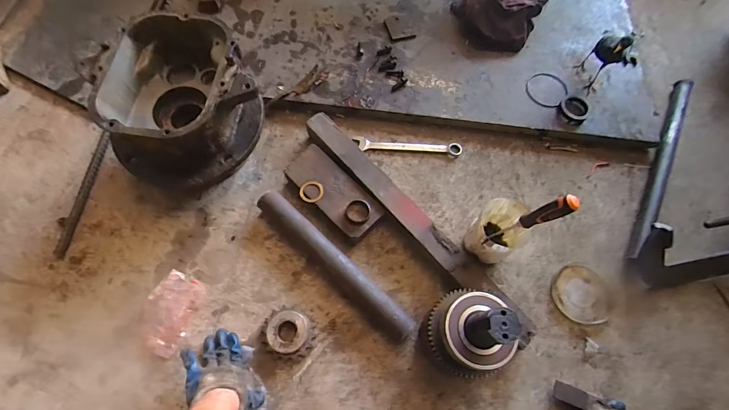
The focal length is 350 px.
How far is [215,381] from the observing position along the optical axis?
0.547 metres

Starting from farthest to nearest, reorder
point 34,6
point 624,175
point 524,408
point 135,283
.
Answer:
1. point 34,6
2. point 624,175
3. point 135,283
4. point 524,408

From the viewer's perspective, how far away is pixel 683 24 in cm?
102.8

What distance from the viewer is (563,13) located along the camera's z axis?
3.197ft

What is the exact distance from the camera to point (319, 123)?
2.567ft

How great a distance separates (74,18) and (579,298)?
139.8 centimetres

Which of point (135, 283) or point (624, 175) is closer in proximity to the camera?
point (135, 283)

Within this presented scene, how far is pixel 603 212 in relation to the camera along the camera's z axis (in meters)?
0.781

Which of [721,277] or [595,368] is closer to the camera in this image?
[595,368]

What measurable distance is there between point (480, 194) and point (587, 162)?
28.8 cm

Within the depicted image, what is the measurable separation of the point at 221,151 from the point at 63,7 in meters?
0.744

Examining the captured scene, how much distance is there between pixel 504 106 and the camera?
84.0 cm

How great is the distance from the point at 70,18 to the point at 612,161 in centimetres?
143.0

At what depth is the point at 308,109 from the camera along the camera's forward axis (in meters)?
0.843

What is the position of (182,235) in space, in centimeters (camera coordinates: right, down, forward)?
(-37.5, 6.3, 72.5)

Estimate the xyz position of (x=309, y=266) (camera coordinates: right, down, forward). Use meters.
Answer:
(-0.111, 0.124, 0.713)

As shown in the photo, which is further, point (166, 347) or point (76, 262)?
point (76, 262)

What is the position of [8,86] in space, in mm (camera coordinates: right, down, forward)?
(-866, -289, 859)

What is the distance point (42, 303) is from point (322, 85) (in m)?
0.722

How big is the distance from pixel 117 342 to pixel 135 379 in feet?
0.255

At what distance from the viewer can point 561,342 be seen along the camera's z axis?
0.661m

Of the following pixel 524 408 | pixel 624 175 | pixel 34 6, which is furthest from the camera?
pixel 34 6

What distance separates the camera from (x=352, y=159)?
2.477 ft
